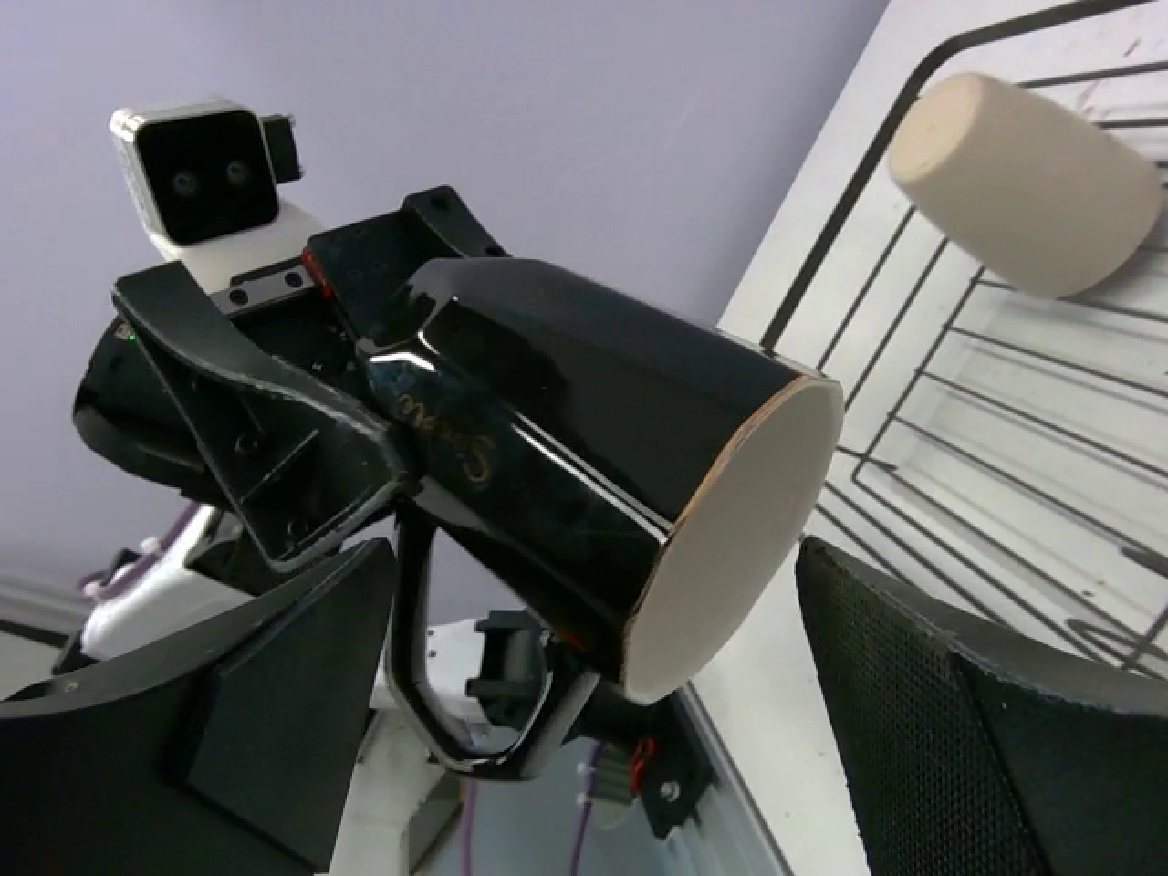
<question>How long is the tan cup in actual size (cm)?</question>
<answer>Approximately 12.3cm.</answer>
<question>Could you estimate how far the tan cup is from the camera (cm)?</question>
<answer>Approximately 31.2cm.</answer>
